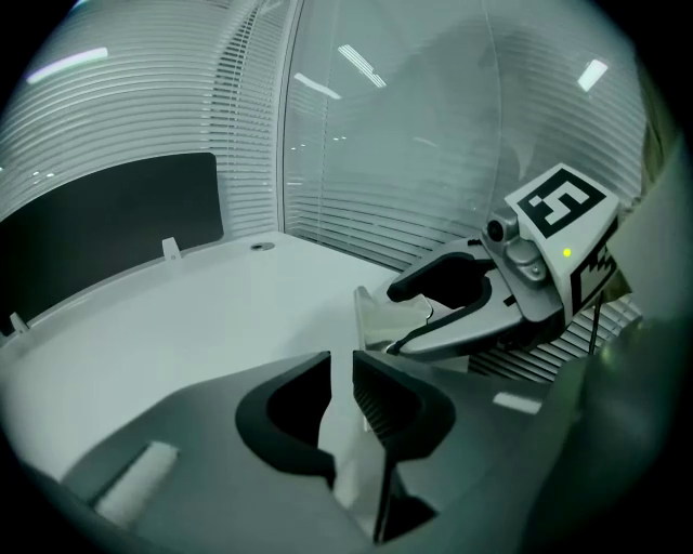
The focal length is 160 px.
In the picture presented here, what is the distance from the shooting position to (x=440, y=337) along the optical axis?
0.314 ft

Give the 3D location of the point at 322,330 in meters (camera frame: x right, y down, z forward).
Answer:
(-0.033, 0.069, 0.197)

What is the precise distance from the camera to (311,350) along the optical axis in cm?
17.1

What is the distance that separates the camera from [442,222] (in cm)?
32.7

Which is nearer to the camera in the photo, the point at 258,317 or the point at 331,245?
the point at 258,317

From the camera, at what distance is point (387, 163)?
33.9 cm

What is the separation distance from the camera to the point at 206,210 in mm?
326

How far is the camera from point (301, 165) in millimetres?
467

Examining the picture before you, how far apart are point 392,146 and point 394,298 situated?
1.175 feet

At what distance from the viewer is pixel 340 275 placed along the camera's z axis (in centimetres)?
32.0

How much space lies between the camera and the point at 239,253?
0.367m

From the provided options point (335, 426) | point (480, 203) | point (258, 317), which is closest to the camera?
point (335, 426)

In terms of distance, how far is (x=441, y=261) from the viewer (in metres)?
0.145

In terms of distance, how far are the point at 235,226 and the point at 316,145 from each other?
14.03 inches

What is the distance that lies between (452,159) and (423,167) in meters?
0.062

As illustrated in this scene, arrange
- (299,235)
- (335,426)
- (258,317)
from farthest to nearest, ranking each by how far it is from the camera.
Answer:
(299,235) → (258,317) → (335,426)

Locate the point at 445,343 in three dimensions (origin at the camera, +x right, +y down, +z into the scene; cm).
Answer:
(6.1, 4.3, 9.0)

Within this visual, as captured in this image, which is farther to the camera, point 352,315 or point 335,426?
point 352,315

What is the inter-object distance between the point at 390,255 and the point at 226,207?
504 millimetres

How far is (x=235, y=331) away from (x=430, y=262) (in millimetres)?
238

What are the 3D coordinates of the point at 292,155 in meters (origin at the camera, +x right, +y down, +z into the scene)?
(-0.189, -0.411, 0.467)

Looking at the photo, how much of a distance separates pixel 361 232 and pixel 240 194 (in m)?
0.394

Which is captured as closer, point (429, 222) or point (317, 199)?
point (429, 222)
